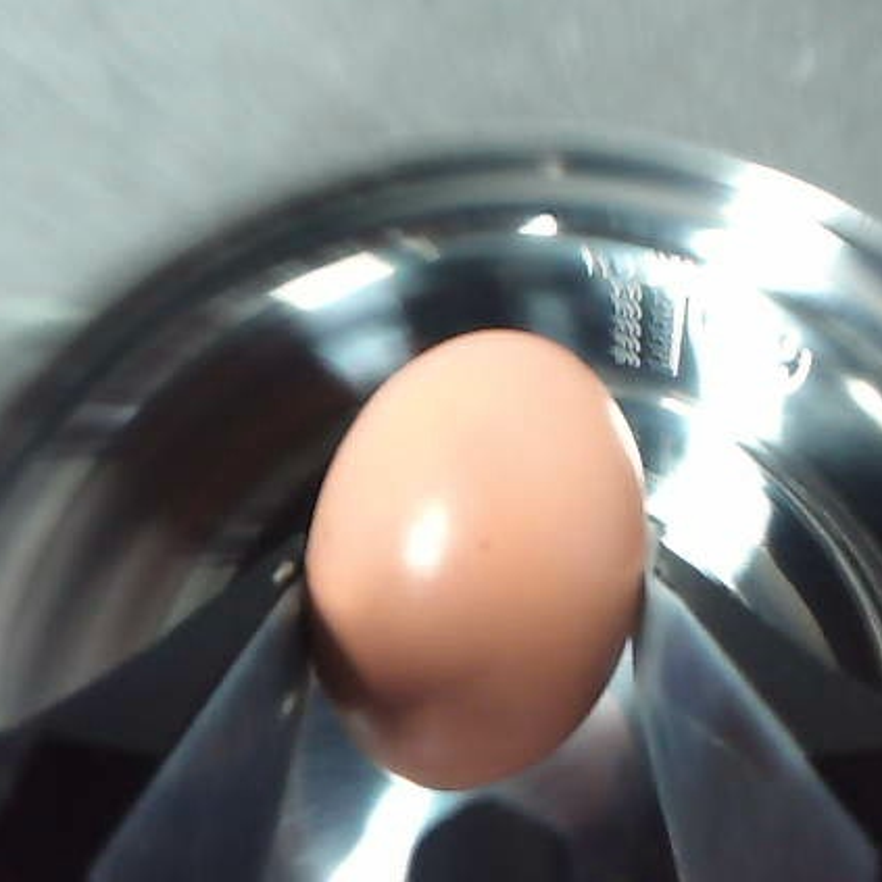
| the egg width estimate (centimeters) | 4.1 |
